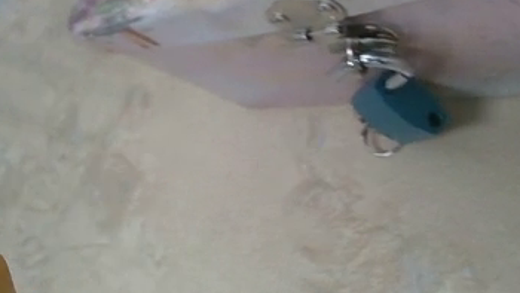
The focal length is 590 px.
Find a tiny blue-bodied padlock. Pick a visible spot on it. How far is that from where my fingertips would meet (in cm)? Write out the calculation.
Where the fingertips would meet: at (306, 283), depth ≈ 9.4 cm
Tiny blue-bodied padlock: at (397, 106), depth ≈ 17.1 cm
Forward = object depth − fingertip depth = 17.1 − 9.4 = 7.7 cm
Right of the fingertips ≈ 2.7 cm
Down from the fingertips ≈ -2.4 cm
Straight-line distance = √(forward² + right² + down²) = √(7.7² + 2.7² + (-2.4)²) = 8.5 cm
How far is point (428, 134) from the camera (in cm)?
17.9
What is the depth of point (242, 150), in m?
0.260
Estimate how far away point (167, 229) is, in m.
0.277
